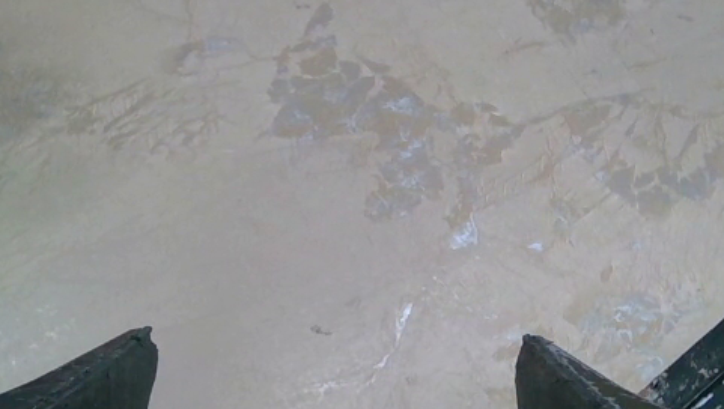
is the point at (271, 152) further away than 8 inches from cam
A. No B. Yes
B.

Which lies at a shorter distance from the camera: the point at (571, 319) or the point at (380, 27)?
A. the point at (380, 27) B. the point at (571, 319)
B.

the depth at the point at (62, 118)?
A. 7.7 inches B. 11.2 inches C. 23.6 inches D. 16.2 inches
D.

